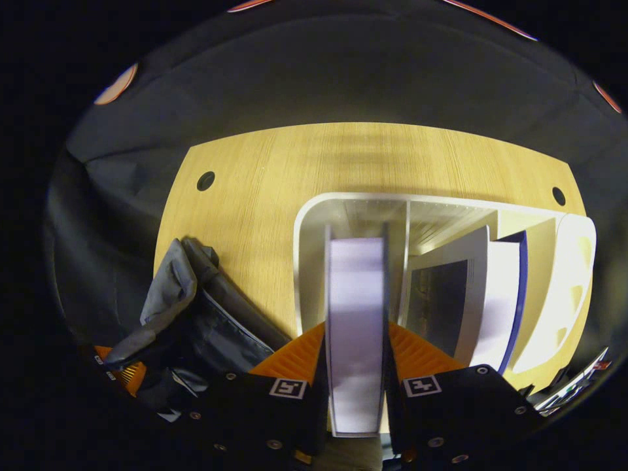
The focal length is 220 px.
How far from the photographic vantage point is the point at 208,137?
446mm

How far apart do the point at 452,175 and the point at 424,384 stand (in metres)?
0.381

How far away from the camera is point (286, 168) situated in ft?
1.288

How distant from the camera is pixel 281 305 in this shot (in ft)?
1.082

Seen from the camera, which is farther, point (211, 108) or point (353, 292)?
point (211, 108)

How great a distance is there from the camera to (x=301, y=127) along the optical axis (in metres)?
0.416

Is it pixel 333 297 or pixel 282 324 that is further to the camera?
pixel 282 324

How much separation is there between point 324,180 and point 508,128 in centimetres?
40.9

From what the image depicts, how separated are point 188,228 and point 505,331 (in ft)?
1.761

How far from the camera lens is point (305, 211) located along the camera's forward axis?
155 mm

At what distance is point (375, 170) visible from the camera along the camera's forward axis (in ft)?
1.132

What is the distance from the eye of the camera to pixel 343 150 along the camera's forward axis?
1.225ft

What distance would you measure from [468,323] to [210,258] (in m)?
0.398

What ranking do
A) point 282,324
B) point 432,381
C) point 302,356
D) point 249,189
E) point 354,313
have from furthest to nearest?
point 249,189 → point 282,324 → point 354,313 → point 302,356 → point 432,381

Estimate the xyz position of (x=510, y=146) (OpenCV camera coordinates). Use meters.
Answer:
(0.441, -0.250, 0.279)

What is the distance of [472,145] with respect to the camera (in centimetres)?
30.8

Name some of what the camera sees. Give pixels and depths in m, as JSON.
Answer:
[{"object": "upright book", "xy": [354, 314], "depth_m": 0.117}, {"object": "schoolbag", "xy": [191, 314], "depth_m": 0.324}]

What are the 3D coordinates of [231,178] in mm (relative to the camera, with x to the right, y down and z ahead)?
(-186, -139, 423)
